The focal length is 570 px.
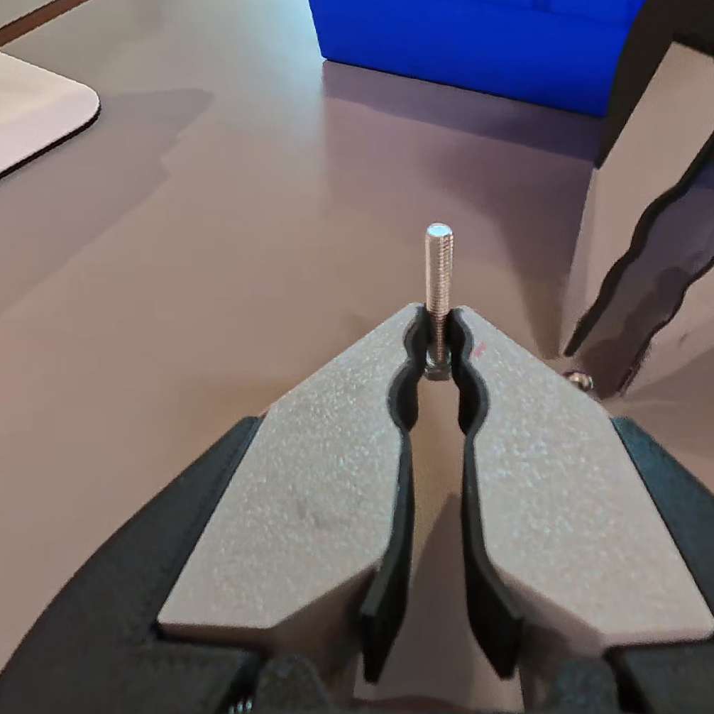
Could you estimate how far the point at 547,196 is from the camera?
27.2 centimetres

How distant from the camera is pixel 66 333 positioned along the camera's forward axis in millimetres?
241

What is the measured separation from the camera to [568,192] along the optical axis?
27.2cm

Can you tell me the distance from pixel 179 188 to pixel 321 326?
0.116 meters

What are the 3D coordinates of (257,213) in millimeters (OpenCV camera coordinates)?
(-44, -67, 279)

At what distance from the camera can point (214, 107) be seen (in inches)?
13.28

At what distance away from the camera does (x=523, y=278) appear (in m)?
0.240

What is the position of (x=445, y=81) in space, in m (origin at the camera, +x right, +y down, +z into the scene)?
(0.054, -0.163, 0.337)

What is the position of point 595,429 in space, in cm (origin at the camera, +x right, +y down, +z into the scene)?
(3.9, 1.2, 8.8)

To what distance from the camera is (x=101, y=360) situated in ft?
0.760

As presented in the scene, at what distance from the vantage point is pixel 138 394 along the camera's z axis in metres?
0.220

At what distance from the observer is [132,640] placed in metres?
0.067

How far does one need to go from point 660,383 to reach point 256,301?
0.536 feet

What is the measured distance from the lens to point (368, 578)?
0.229 ft
